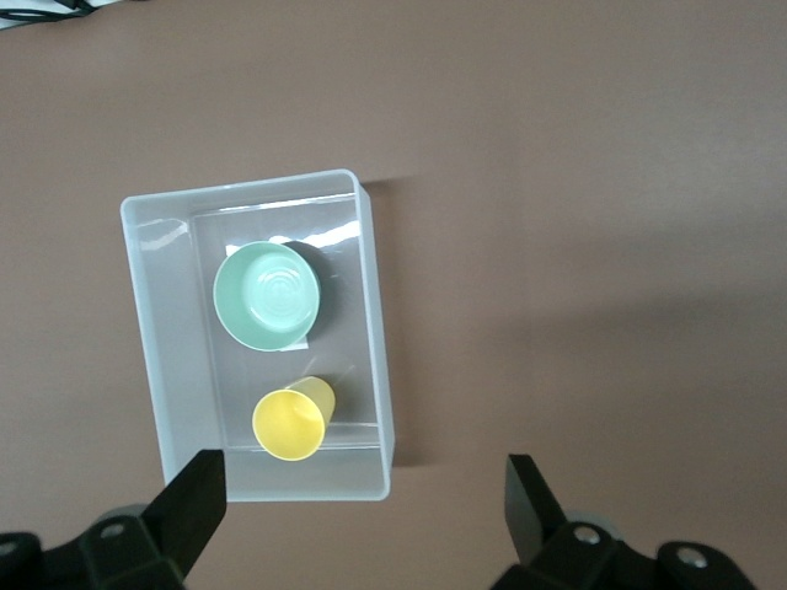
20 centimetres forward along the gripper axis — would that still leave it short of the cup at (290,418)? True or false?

True

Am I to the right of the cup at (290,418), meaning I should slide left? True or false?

True

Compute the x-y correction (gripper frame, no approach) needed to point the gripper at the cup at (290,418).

11.1 centimetres to the left and 10.4 centimetres down

